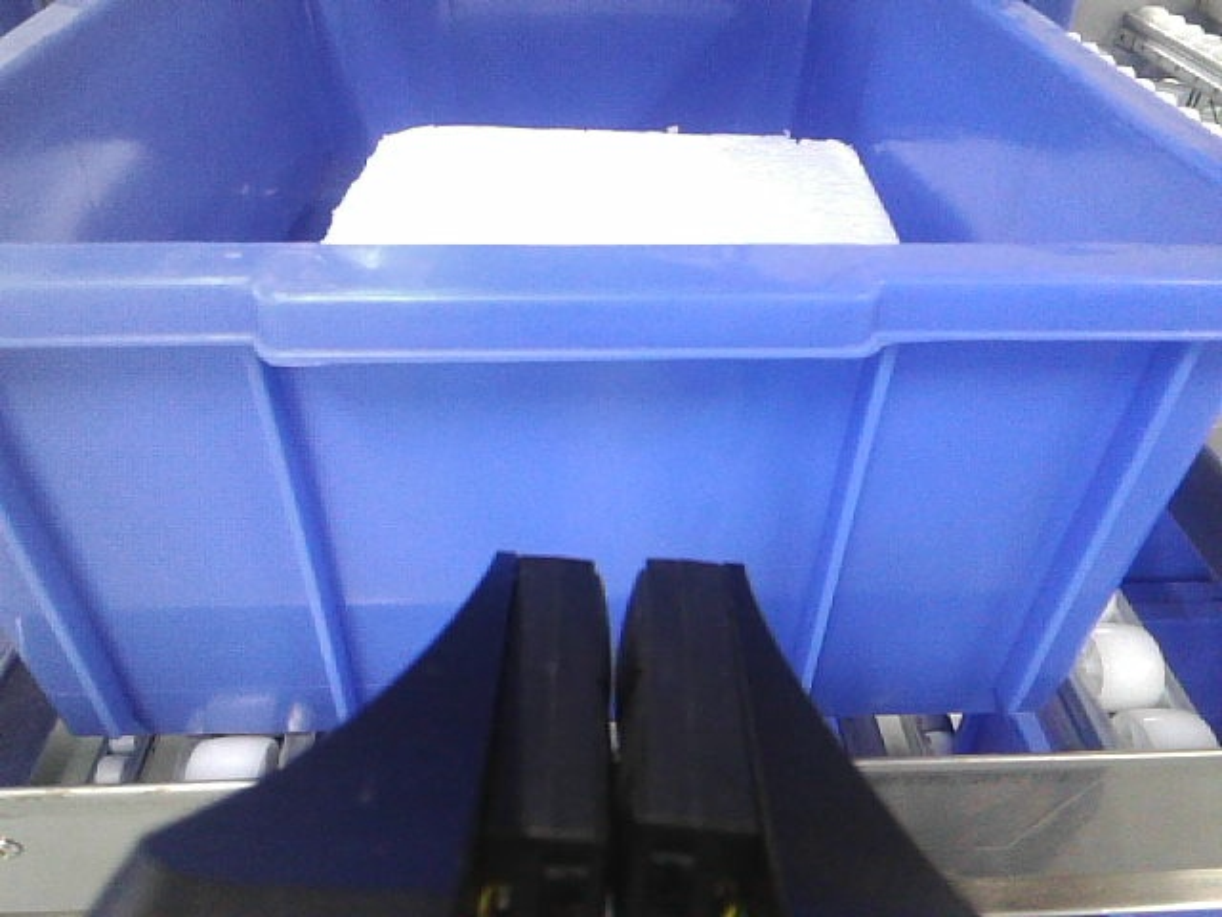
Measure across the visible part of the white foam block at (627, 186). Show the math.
Real size ≈ 25.3 cm
Opposite edges: (352, 184), (875, 189)
Size in the image = √((875 − 352)² + (189 − 184)²) = 523 px
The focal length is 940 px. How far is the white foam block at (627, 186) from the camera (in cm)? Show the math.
Depth = focal length × real size / size in the image = 940 × 25.3 / 523 = 45.5 cm
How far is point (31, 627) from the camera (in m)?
0.26
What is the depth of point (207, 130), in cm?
42.5
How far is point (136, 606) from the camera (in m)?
0.26
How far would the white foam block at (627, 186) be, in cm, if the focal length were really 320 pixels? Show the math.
Depth = focal length × real size / size in the image = 320 × 25.3 / 523 = 15.5 cm
